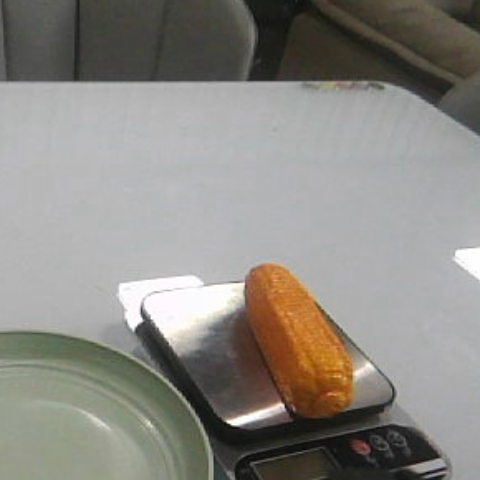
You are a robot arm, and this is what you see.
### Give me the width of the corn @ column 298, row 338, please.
4.7 cm

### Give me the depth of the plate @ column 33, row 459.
46.8 cm

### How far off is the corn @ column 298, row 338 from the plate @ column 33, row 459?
17.4 cm

